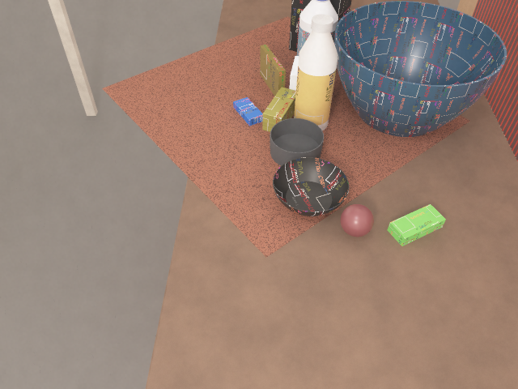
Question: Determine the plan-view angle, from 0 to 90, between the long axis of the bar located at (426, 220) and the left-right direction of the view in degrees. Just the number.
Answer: 28

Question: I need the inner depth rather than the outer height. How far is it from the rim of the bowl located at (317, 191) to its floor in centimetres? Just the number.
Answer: 3.0

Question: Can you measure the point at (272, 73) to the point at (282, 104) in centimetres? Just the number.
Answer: 8.5

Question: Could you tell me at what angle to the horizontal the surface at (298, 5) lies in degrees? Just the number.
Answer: 90

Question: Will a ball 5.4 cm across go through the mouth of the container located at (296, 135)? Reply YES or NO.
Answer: YES

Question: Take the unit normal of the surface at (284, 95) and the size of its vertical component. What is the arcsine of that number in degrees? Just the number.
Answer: 90

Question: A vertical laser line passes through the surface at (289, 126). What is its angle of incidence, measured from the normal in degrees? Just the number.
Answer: 89

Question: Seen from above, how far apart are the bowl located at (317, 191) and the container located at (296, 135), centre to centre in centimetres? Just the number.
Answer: 10.1

